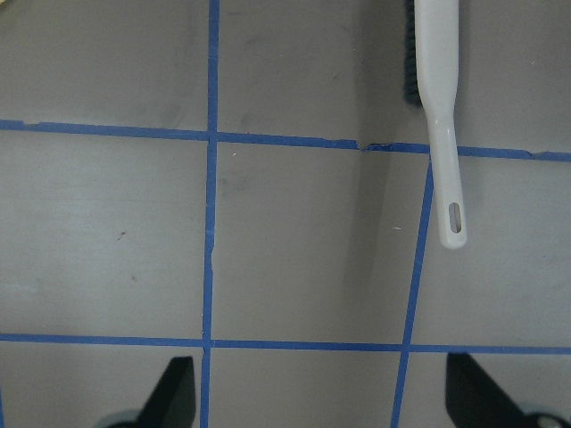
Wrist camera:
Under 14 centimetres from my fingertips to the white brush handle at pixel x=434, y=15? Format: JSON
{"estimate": false}

